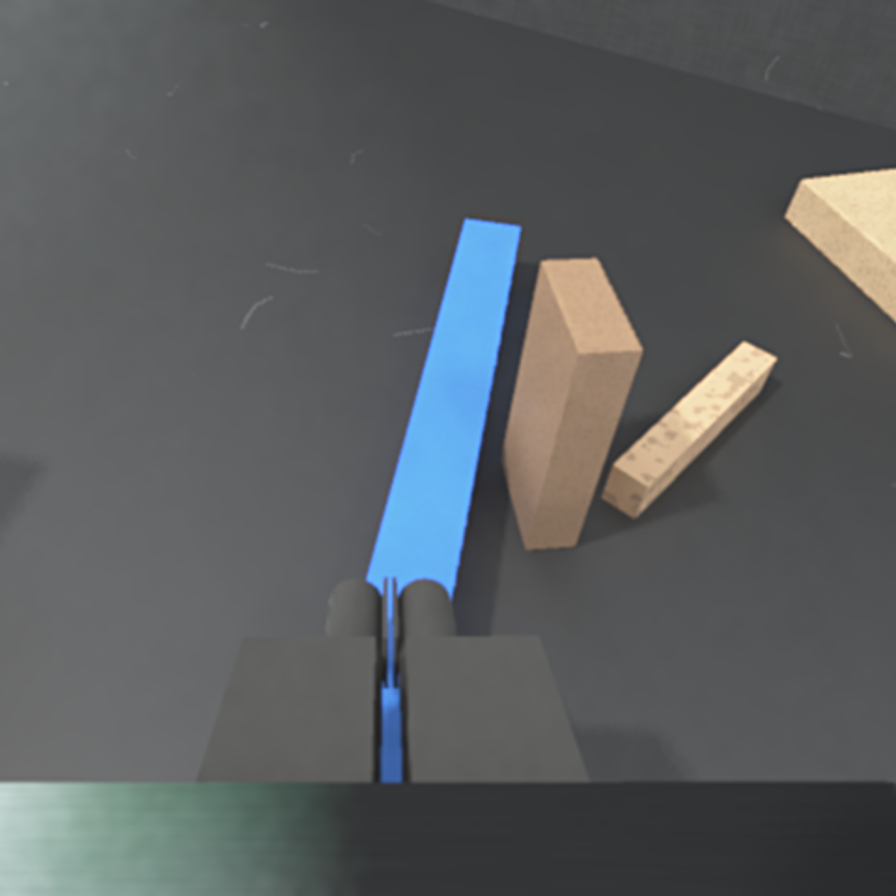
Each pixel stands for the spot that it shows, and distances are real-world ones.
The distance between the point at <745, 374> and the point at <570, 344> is 10.2 centimeters.
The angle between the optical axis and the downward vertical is 43 deg.
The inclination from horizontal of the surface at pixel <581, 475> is 90 deg.
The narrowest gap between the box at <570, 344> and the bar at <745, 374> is 1.2 centimeters.
